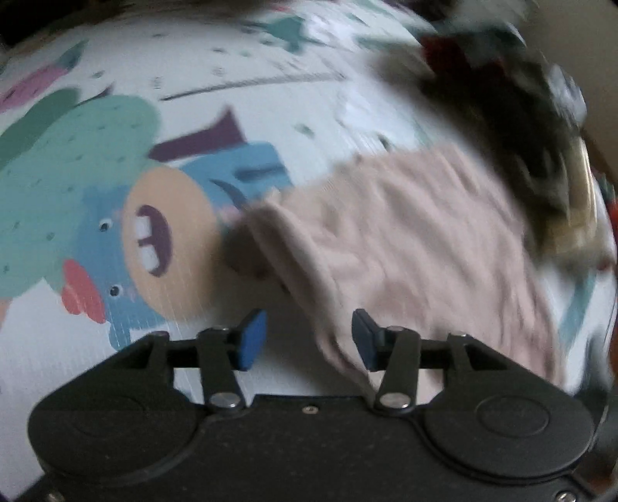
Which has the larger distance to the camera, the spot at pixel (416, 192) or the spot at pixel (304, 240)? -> spot at pixel (416, 192)
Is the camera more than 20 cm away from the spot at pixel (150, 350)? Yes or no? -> no
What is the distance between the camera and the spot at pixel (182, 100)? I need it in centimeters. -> 33.1
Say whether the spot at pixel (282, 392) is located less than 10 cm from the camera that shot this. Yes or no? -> no
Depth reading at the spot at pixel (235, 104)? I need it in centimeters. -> 34.9
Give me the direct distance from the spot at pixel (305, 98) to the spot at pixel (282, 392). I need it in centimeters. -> 38.5
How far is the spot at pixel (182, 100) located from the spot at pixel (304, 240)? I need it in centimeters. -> 28.5
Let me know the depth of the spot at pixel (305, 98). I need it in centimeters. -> 38.7
